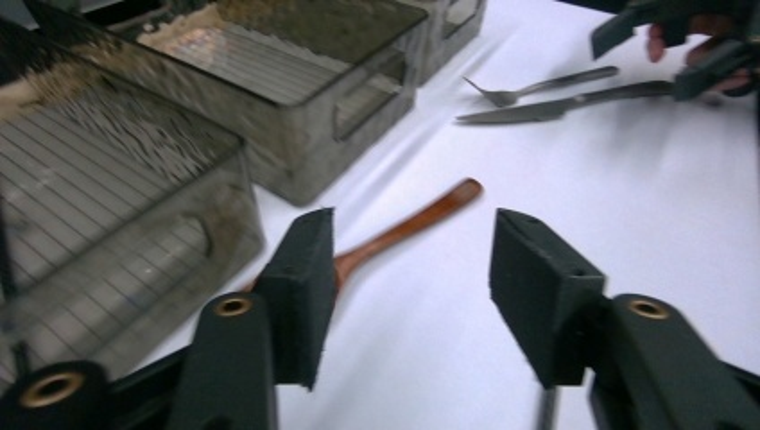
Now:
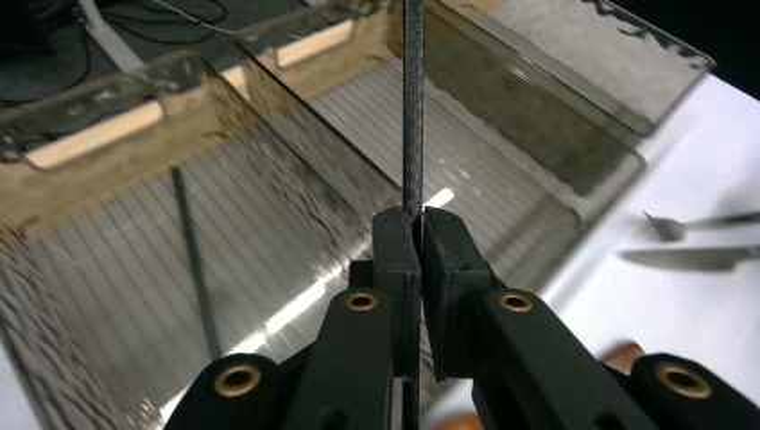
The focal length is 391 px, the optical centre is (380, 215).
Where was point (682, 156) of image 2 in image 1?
[509, 48]
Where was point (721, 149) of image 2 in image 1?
[544, 39]
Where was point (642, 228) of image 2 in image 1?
[477, 101]
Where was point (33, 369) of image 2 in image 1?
out of view
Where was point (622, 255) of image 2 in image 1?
[458, 122]
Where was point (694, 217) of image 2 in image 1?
[525, 85]
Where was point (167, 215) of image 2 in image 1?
out of view
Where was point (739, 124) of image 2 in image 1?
[558, 22]
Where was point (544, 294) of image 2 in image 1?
[379, 163]
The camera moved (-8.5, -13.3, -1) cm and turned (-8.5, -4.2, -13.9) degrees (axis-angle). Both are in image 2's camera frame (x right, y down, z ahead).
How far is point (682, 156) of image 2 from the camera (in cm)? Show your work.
Same point in image 1: (509, 48)
Lens distortion: small
With the camera's turn undone = (509, 48) rotated by (8.5, 4.2, 13.9) degrees = (601, 13)
Parallax in y = 13 - 156 = -143 px
Pixels from centre = 13 - 215 = -202 px
Depth = (focal length × move down - pixels from centre × move ahead) / parallax = (391 × (-13.3) - (-202) × (-1)) / (-143) = (-5200.3 - 202) / (-143) = -5402.3 / (-143) = 37.8 cm
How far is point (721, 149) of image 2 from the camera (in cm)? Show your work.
Same point in image 1: (544, 39)
Lens distortion: small
With the camera's turn undone = (544, 39) rotated by (8.5, 4.2, 13.9) degrees = (643, 11)
Parallax in y = 11 - 149 = -138 px
Pixels from centre = 11 - 215 = -204 px
Depth = (focal length × move down - pixels from centre × move ahead) / parallax = (391 × (-13.3) - (-204) × (-1)) / (-138) = (-5200.3 - 204) / (-138) = -5404.3 / (-138) = 39.2 cm
